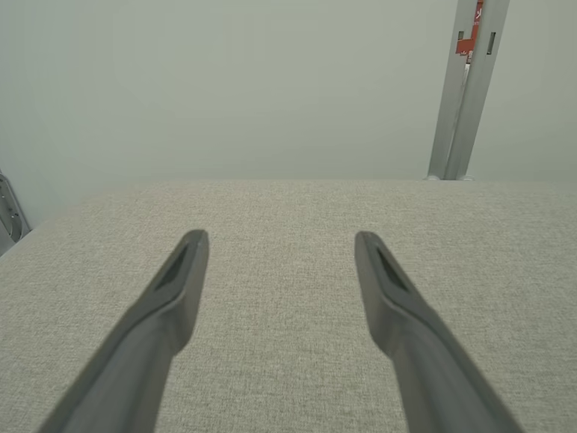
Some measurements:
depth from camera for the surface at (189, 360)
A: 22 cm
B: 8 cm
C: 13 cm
A
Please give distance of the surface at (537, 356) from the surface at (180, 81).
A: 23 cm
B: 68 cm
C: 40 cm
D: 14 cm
B
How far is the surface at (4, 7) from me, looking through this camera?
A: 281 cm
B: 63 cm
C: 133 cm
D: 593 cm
B
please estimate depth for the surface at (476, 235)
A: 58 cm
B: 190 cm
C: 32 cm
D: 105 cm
C
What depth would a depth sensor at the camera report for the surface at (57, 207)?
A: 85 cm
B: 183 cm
A
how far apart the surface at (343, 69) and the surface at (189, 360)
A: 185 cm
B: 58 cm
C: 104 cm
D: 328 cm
B
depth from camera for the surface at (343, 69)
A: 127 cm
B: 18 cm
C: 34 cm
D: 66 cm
D
